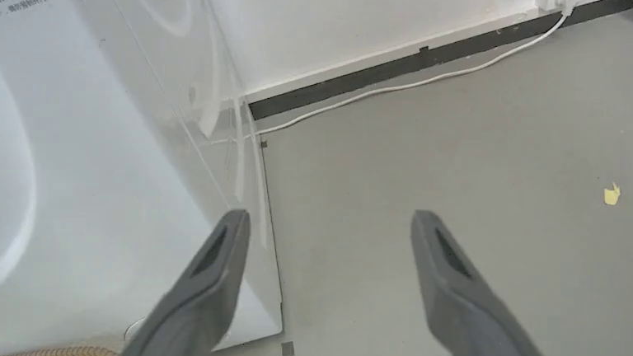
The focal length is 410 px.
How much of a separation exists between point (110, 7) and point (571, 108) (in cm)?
73.4

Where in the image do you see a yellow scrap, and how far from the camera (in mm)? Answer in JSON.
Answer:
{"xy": [611, 192], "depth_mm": 571}

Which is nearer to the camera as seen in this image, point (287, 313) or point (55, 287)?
point (55, 287)

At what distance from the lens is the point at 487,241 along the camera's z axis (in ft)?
1.85

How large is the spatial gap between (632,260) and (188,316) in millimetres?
600

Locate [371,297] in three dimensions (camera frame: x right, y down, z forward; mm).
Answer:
(74, 164, 542)

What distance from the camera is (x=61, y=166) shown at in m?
0.29

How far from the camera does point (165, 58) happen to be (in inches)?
13.87

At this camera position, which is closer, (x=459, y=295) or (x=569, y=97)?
(x=459, y=295)

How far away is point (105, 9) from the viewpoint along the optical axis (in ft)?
0.84

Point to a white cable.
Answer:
(414,85)

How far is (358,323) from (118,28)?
1.396 feet

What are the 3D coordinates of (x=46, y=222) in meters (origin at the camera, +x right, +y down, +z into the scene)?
(-0.215, 0.035, 0.317)

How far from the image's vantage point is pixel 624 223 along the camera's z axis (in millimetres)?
532

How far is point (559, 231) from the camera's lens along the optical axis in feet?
1.80

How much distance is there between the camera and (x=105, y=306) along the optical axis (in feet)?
1.31

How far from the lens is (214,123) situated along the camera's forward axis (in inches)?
18.42

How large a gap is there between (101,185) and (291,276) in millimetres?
348

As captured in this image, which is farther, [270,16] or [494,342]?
[270,16]
